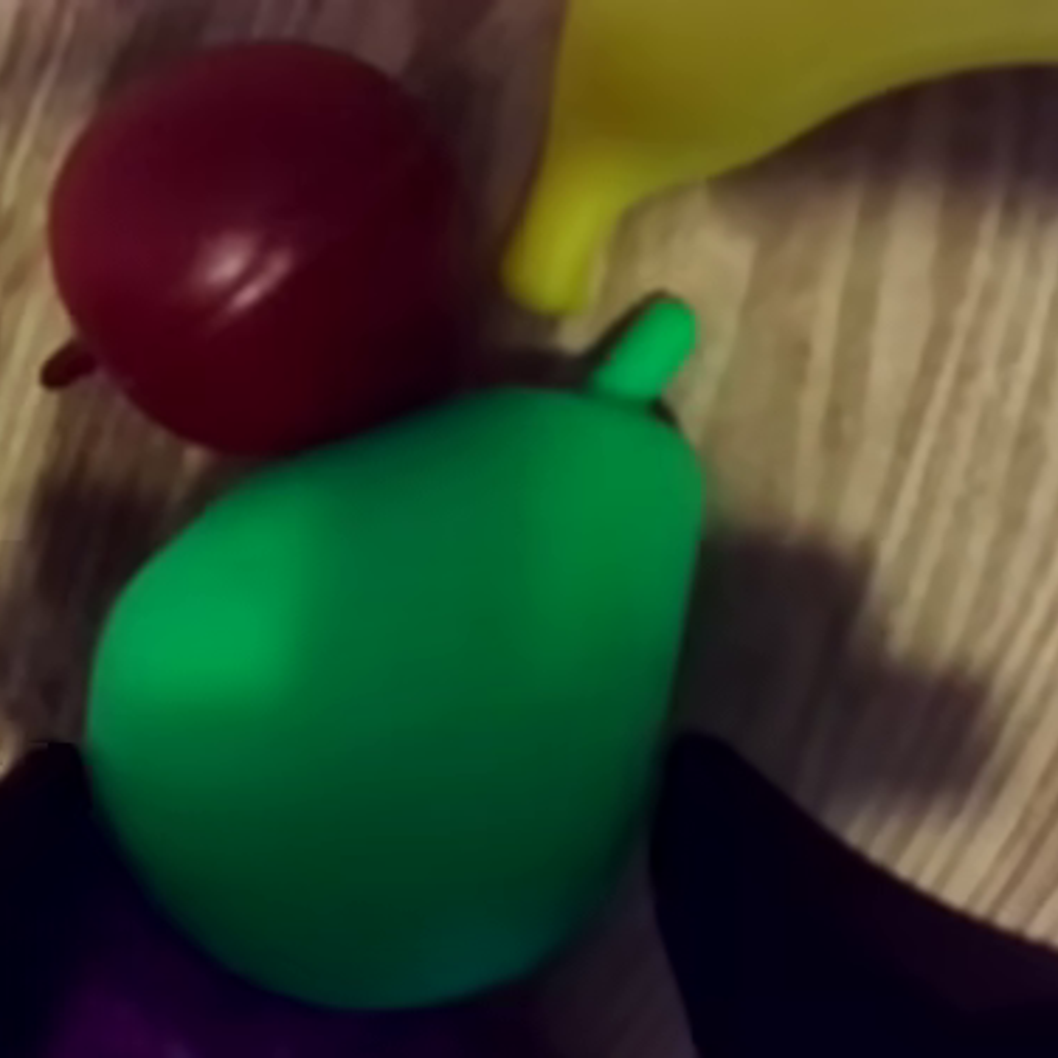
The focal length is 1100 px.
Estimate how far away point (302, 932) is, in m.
0.116
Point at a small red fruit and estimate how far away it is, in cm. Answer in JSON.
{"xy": [254, 237], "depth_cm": 10.7}
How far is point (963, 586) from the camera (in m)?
0.141
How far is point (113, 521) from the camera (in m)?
0.161
